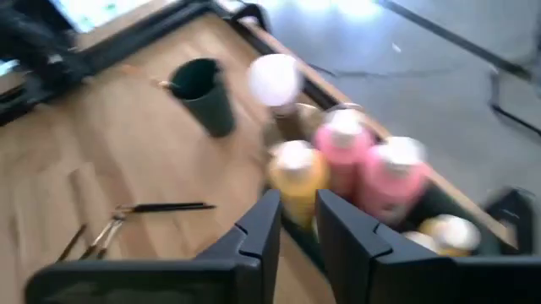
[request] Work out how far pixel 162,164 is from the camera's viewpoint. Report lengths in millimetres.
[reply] 439 millimetres.
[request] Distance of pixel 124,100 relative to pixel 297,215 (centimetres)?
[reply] 44.2 centimetres.
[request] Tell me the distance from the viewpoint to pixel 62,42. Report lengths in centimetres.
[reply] 57.5 centimetres.
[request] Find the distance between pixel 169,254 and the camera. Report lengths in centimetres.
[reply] 36.2 centimetres.
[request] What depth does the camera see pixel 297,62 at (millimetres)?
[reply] 490 millimetres.
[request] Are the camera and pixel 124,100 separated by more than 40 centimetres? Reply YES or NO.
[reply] YES.
